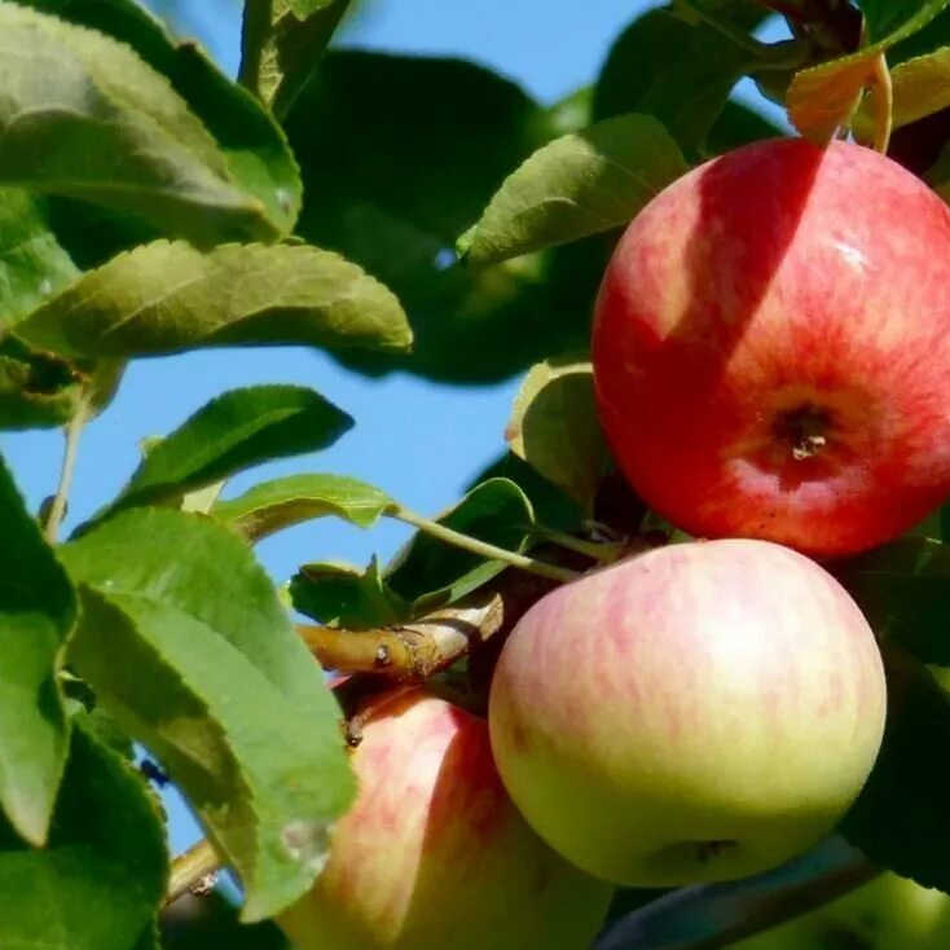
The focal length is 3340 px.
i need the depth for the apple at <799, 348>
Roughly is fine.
Roughly 55 centimetres.
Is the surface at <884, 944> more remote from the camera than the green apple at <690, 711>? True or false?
true
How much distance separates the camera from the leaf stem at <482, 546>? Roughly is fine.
That's 56 centimetres.
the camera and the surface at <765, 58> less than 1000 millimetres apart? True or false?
true
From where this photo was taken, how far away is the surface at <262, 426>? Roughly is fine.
The surface at <262, 426> sits about 55 centimetres away.
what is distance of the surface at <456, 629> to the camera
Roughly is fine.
I'd say 58 centimetres.
